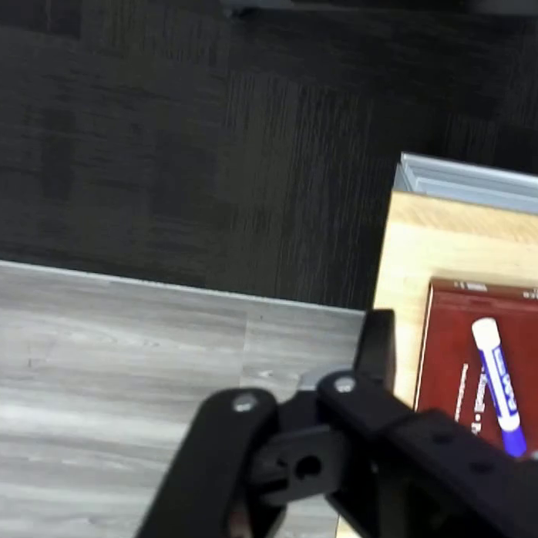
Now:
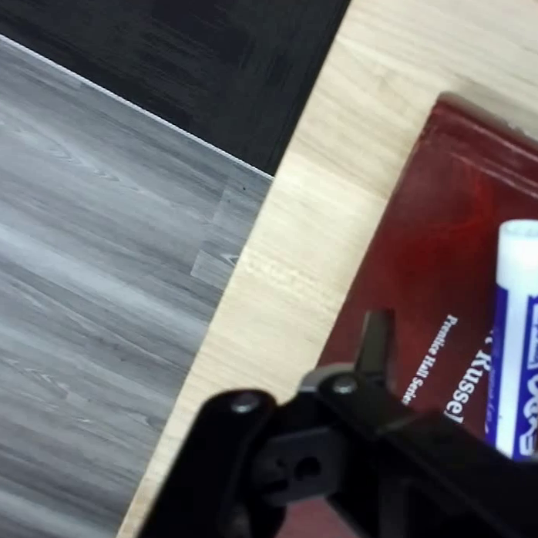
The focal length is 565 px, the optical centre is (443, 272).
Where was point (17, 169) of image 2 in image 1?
[76, 364]
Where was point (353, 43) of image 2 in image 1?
[388, 271]
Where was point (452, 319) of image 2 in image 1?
[466, 367]
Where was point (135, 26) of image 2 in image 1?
[142, 225]
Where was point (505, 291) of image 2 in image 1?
[481, 351]
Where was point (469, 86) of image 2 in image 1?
[441, 271]
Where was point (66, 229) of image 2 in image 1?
[128, 397]
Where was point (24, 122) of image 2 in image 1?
[73, 326]
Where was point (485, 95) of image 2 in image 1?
[447, 272]
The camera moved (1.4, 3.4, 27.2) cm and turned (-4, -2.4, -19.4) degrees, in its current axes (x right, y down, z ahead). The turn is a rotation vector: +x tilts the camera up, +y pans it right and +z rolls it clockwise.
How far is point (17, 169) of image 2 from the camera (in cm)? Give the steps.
Match in image 1: (76, 364)
Lens distortion: small
Corrected for the turn = (76, 364) rotated by (4, 2.4, 19.4) degrees = (106, 203)
Shift in x = 106 - 17 = 89 px
Pixels from centre = 106 - 443 = -337 px
Depth = (focal length · move right - pixels from centre · move ahead) / shift = (565 · 1.4 - (-337) · 27.2) / 89 = (791 - (-9166.4)) / 89 = 9957.4 / 89 = 111.9 cm
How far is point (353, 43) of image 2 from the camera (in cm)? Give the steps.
Match in image 1: (388, 271)
Lens distortion: small
Corrected for the turn = (388, 271) rotated by (4, 2.4, 19.4) degrees = (421, 218)
Shift in y = 218 - 43 = 175 px
Pixels from centre = 218 - 272 = -54 px
Depth = (focal length · move down - pixels from centre · move ahead) / shift = (565 · 3.4 - (-54) · 27.2) / 175 = (1921 - (-1468.8)) / 175 = 3389.8 / 175 = 19.4 cm
